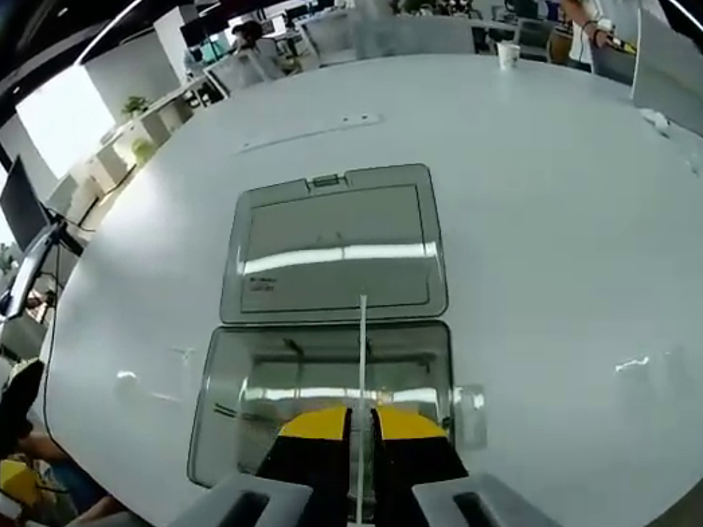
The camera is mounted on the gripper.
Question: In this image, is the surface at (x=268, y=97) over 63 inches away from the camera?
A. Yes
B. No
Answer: B.

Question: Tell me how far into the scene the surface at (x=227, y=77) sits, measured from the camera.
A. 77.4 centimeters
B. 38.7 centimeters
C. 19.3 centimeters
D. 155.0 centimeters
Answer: D.

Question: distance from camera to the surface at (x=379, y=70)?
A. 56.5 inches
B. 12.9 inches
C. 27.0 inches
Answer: C.

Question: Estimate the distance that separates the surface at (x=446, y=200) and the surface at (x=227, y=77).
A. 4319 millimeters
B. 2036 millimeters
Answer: B.

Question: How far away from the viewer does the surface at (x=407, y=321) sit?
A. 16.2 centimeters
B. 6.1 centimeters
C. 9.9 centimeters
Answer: A.

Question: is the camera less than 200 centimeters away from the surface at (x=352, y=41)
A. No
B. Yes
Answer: B.

